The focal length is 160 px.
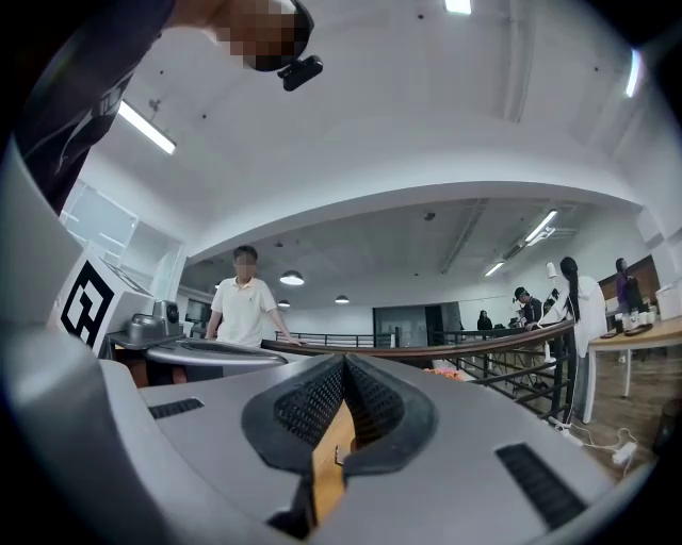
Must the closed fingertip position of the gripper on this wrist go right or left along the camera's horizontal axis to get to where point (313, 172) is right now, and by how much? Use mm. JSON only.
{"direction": "left", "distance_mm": 349}

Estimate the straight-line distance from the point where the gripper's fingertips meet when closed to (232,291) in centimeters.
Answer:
153.4

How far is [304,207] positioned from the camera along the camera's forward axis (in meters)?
1.620

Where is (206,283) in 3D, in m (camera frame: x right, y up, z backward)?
(-5.405, -0.418, -5.293)

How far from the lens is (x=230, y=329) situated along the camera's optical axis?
3.877 feet

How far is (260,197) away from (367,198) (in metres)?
1.597

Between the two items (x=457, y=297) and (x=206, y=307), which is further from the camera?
(x=206, y=307)

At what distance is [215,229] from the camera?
2341mm

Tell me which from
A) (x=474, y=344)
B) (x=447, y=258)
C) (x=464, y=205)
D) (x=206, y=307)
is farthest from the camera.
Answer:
(x=206, y=307)

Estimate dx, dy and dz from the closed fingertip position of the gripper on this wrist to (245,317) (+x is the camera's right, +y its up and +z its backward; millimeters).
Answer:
(-830, -334, -1144)

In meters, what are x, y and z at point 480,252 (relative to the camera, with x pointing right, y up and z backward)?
(4.357, 0.647, -4.185)

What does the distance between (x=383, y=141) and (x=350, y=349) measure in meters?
2.299

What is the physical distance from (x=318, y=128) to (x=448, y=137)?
1834 millimetres

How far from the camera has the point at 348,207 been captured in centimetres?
151.8

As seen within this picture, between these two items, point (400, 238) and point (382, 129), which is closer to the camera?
point (382, 129)

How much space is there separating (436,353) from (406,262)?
4596 millimetres

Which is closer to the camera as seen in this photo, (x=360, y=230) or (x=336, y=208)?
(x=336, y=208)

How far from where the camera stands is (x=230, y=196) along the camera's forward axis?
2545 mm

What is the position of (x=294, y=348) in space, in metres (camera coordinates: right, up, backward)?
(-0.392, -0.621, -1.229)

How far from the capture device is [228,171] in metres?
2.534

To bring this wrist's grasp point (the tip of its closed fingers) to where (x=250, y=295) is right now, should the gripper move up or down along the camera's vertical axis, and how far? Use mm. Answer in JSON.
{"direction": "down", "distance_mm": 146}

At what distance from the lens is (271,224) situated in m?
1.762

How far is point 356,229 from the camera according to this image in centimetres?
383.3

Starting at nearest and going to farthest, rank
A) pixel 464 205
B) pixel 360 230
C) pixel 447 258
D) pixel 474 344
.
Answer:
1. pixel 474 344
2. pixel 464 205
3. pixel 360 230
4. pixel 447 258

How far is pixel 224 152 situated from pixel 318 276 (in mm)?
4822

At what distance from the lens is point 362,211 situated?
5.094ft

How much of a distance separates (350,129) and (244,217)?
2.028 m
